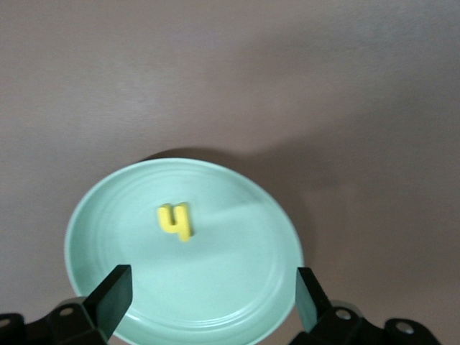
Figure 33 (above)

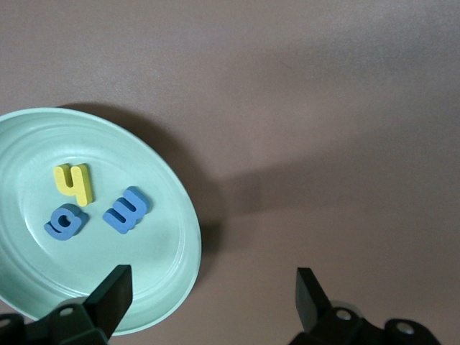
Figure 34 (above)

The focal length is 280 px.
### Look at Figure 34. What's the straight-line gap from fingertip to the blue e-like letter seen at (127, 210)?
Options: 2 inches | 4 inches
4 inches

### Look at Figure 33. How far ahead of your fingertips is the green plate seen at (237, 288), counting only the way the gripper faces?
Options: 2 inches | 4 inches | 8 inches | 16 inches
4 inches

